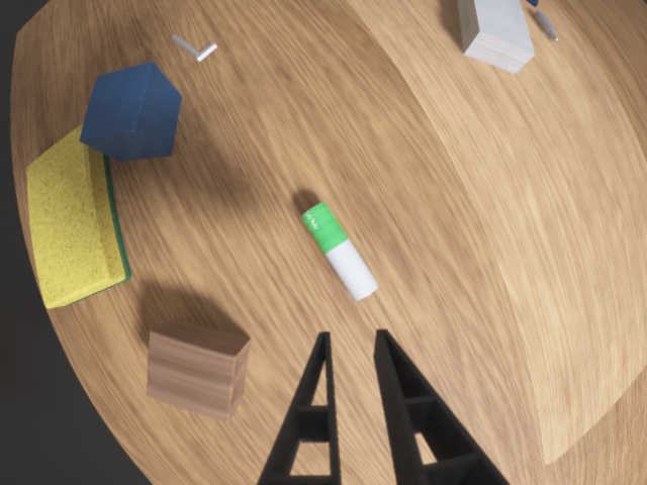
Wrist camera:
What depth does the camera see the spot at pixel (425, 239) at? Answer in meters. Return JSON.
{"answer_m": 0.16}
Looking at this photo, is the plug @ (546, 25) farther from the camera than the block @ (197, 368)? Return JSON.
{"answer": true}
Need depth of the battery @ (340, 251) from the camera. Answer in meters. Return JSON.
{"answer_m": 0.14}
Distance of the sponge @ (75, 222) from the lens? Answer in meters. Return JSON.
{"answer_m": 0.13}
